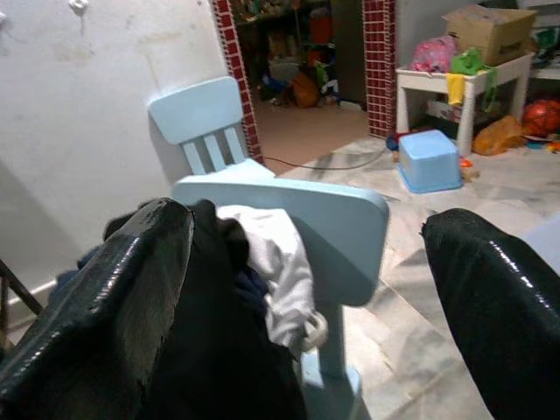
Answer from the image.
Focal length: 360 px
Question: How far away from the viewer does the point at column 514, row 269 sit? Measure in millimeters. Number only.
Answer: 67

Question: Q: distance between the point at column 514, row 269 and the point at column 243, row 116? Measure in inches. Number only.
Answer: 60.8

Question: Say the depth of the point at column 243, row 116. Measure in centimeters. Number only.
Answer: 154.5

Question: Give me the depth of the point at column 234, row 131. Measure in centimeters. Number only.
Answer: 150.3

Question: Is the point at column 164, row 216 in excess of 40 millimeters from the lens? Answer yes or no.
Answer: yes

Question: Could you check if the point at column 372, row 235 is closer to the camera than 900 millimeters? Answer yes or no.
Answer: yes

